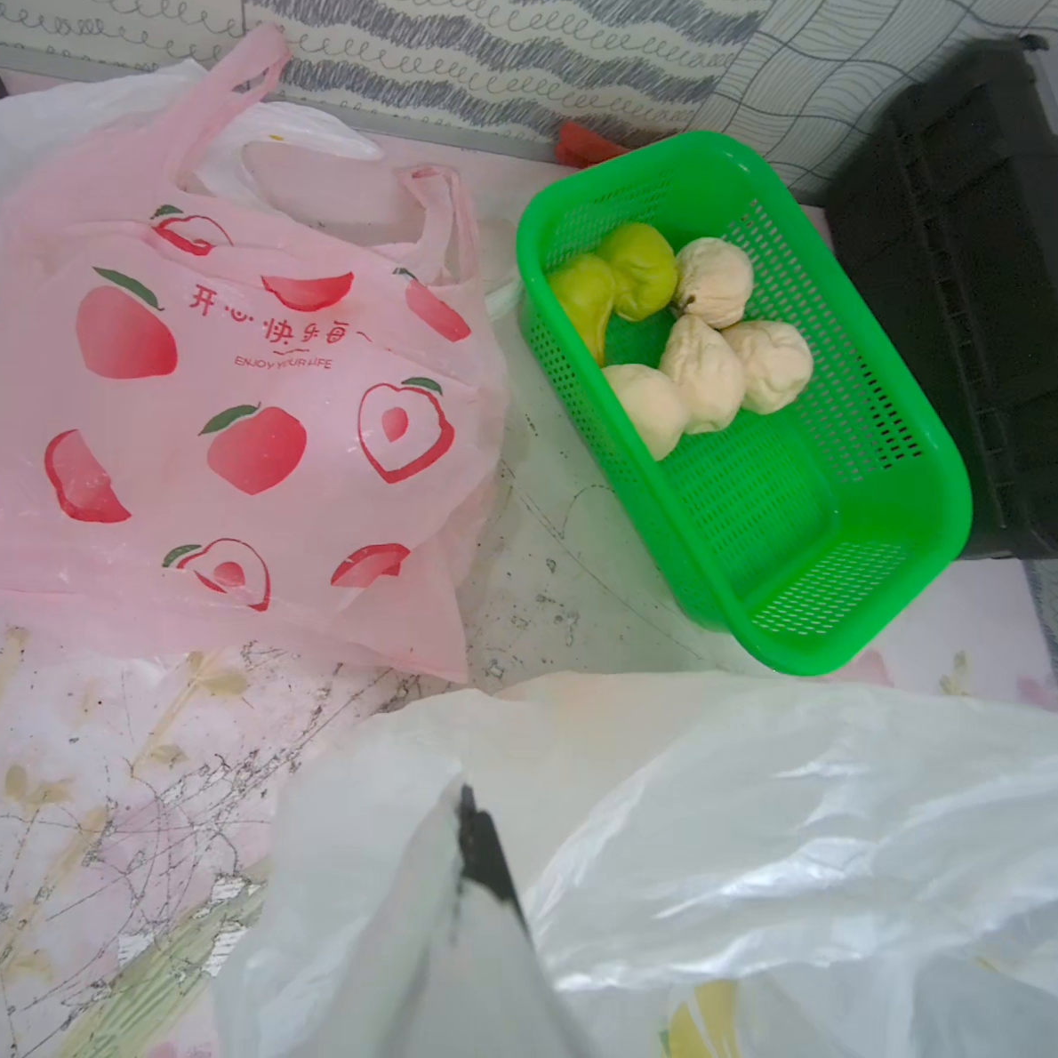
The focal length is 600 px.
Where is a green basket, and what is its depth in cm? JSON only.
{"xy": [803, 515], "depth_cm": 54.1}
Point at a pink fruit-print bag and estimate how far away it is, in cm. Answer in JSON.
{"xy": [228, 419], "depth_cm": 35.1}
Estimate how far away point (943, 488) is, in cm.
47.1
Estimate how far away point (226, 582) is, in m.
0.31
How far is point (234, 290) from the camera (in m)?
0.38
